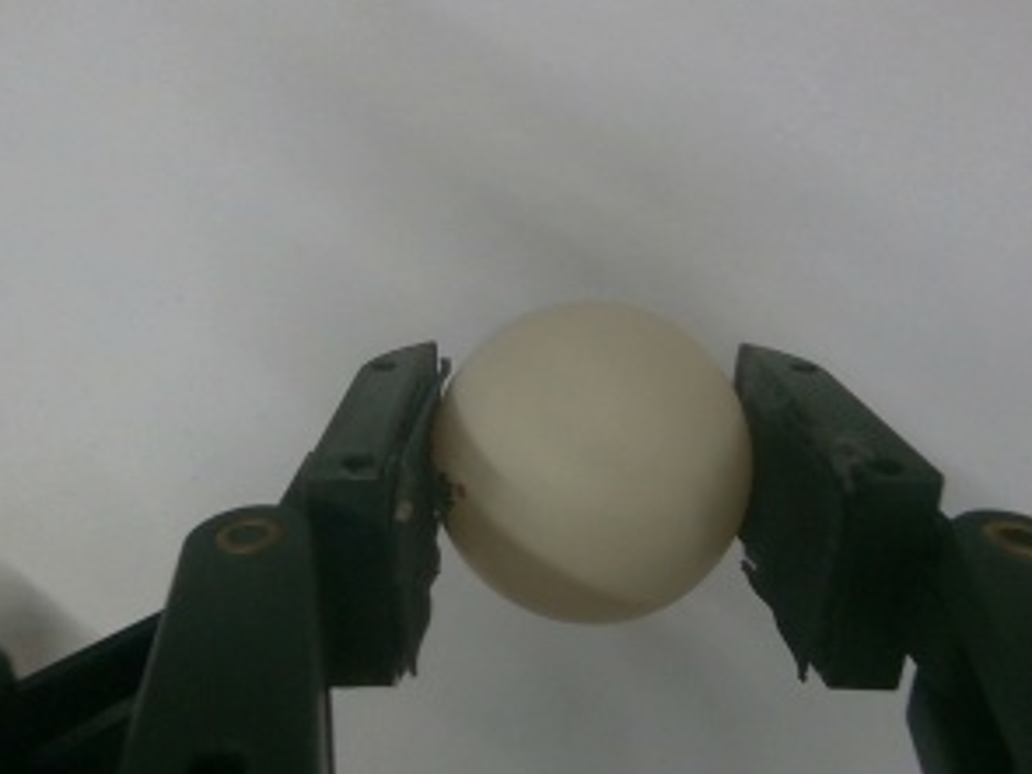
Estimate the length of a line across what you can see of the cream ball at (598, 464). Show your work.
True size ≈ 3.7 cm
Edge pixels: (435, 464), (750, 464)
Size in the image = 750 - 435 = 315 px
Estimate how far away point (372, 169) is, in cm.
18.2
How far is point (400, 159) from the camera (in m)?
0.18
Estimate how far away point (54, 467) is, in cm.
16.4
